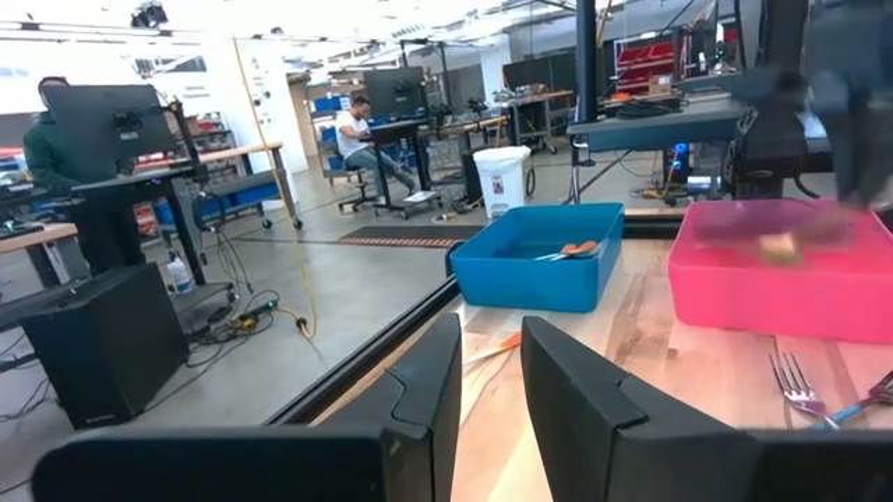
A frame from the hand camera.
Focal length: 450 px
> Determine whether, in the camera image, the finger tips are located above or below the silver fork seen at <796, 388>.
above
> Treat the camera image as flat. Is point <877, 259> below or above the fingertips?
above
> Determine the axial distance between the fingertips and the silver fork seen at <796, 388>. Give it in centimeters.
19.7 cm
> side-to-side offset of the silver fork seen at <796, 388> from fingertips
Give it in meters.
0.259 m right
